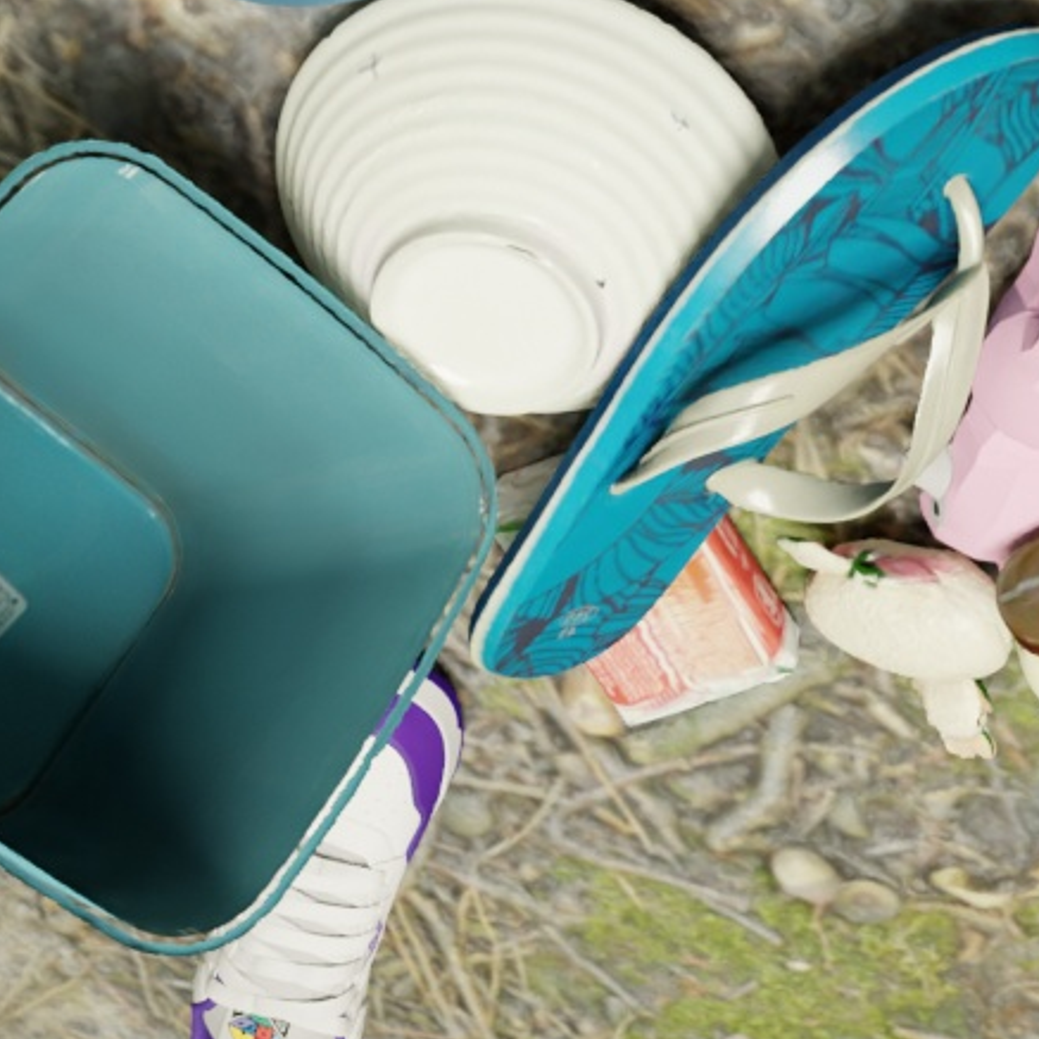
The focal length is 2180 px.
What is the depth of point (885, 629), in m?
0.77
